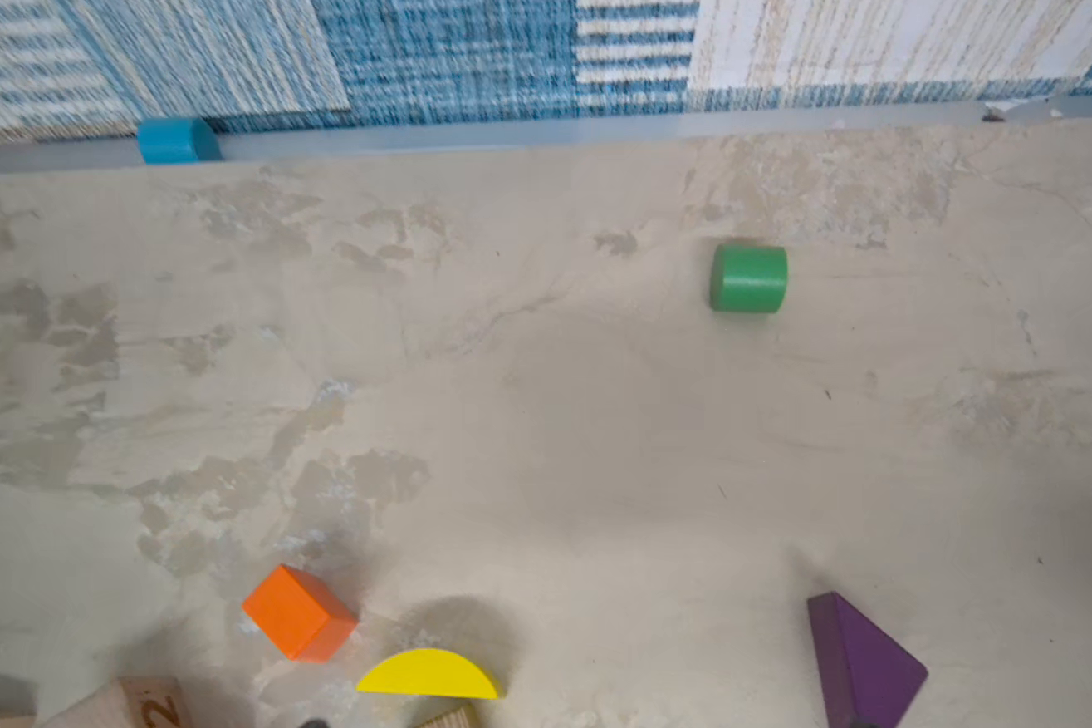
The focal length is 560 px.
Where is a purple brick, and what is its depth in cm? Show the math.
Pixel: (872, 676)
Edge pixels: (819, 674), (912, 657)
Apparent span = √((912 − 819)² + (674 − 657)²) = 95 px
Actual span ≈ 3.4 cm
Depth = focal length × actual span ÷ apparent span = 560 × 3.4 ÷ 95 = 20.0 cm
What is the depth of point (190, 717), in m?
0.222
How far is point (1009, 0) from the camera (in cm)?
31.4
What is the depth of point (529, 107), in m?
0.355
